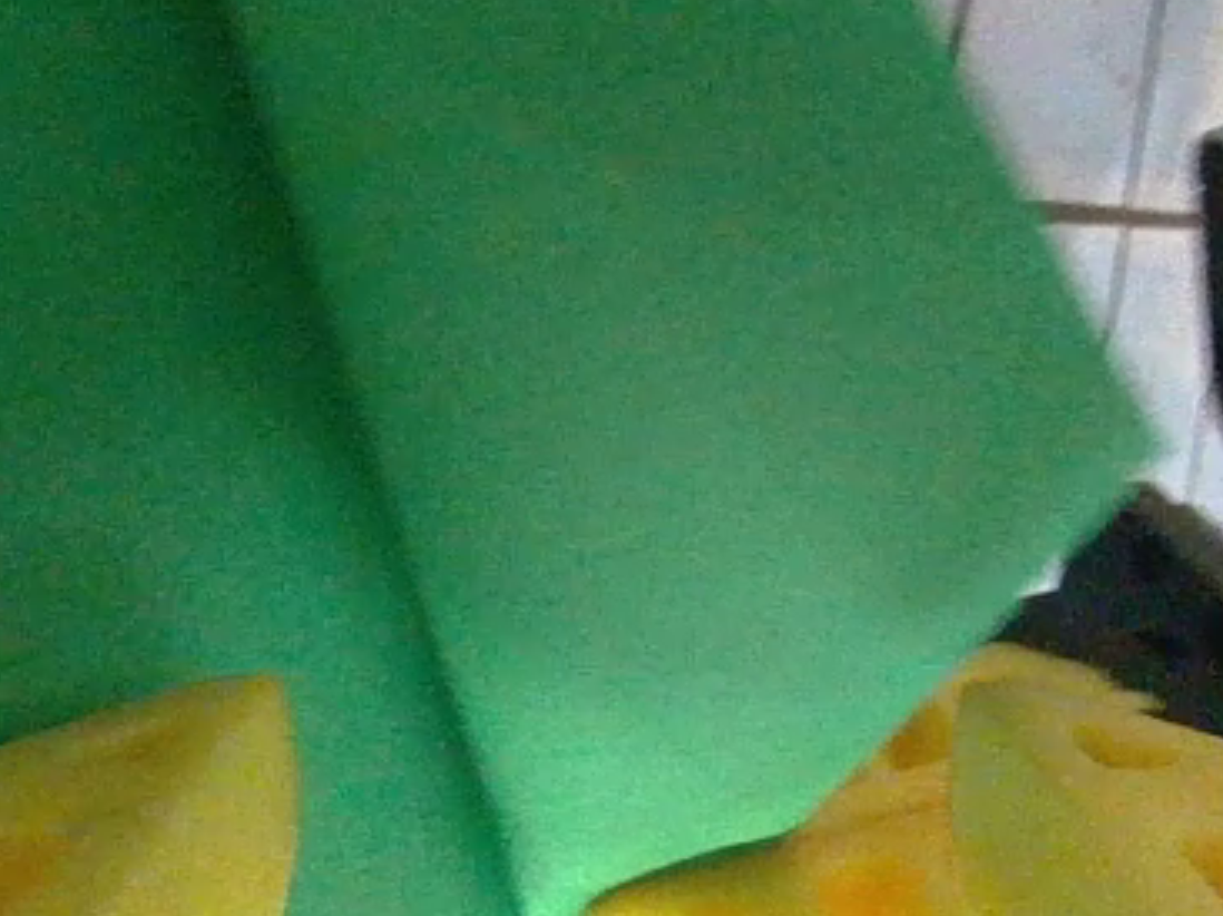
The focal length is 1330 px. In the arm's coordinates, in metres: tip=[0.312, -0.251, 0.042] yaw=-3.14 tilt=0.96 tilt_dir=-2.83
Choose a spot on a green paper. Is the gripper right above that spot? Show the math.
Green paper: pixel (733, 389)
Spot straight below the gripper: (330, 625)
Error right in the image ≈ 0.008 m
Error up in the image ≈ 0.025 m
Image right, in the arm's axes = (cos(yaw), sin(yaw)) = (cos(-3.14), sin(-3.14)) = (-1.000, -0.002)
Image up, in the arm's axes = (-sin(yaw), cos(yaw)) = (0.002, -1.000)
Move = error right × image right + error up × image up = 0.008 × (-1.000, -0.002) + 0.025 × (0.002, -1.000) = (-0.008, -0.025) m
New position = tip + move = (0.312, -0.251) + (-0.008, -0.025) = (0.304, -0.276) m
Length of the move = √((-0.008)² + (-0.025)²) = 0.026 m
Lined up (within 0.02 m)? 0.026 ≥ 0.02, so no
